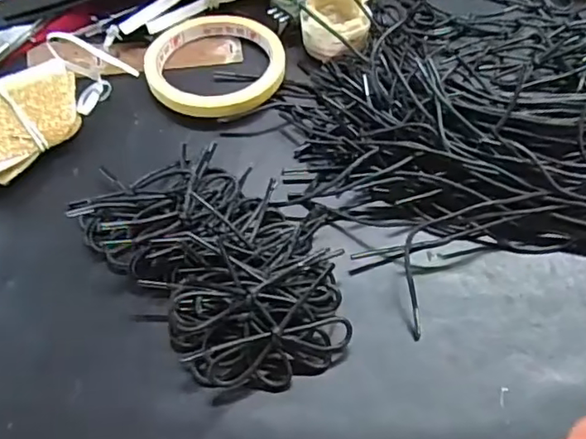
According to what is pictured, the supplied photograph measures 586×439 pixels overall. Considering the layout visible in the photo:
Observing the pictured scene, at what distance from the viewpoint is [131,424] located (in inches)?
11.15

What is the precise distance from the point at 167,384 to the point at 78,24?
0.276m

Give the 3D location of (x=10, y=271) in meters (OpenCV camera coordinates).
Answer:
(-0.155, 0.028, 0.329)

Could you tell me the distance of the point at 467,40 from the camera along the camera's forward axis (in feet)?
1.384

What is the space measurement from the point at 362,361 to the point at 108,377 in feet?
0.420

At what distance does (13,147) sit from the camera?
351 millimetres

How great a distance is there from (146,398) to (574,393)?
0.215 m

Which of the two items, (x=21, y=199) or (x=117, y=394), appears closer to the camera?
(x=117, y=394)

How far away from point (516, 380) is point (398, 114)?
0.169 metres

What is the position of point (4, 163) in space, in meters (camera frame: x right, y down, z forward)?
(-0.167, -0.033, 0.346)

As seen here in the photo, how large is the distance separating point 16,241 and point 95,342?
0.270 ft

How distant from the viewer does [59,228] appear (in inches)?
13.44

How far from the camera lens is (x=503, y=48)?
0.412 m

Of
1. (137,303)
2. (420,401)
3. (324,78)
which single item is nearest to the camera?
(420,401)

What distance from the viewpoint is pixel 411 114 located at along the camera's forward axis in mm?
347

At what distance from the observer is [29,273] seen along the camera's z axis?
328 millimetres

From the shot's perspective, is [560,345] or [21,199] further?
[21,199]

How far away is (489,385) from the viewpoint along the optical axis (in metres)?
0.288

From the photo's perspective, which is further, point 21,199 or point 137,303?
point 21,199

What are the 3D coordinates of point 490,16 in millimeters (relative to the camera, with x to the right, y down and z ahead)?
(154, -159, 435)

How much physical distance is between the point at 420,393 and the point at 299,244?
10.1 cm

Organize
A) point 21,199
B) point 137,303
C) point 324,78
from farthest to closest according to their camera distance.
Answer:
point 324,78 → point 21,199 → point 137,303

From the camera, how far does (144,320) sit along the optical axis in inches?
12.26
